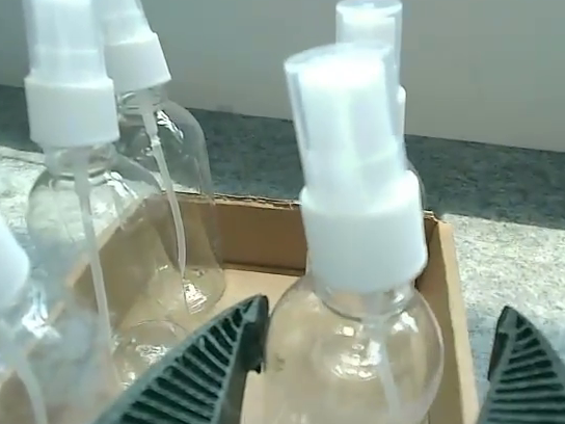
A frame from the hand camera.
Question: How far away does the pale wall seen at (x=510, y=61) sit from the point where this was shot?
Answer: 31.7 centimeters or so.

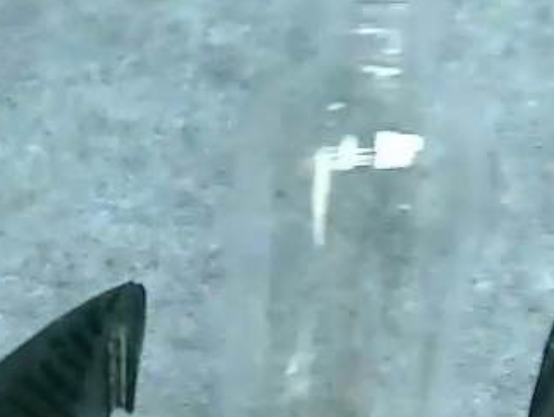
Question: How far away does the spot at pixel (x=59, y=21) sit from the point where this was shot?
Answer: 13.7 centimeters or so.

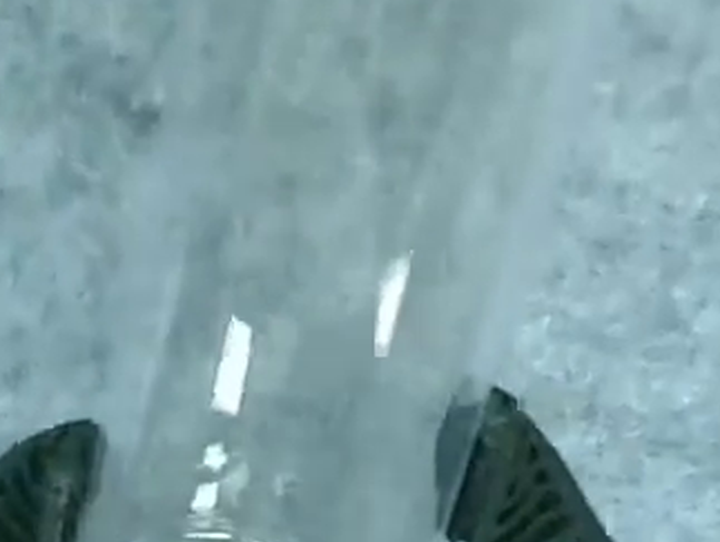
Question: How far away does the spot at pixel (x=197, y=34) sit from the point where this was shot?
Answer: 11.7 centimeters or so.

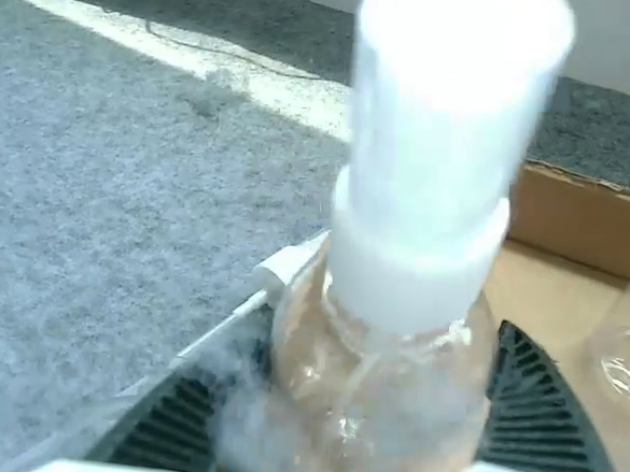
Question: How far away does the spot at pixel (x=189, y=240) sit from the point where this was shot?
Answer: 21.7 centimeters or so.

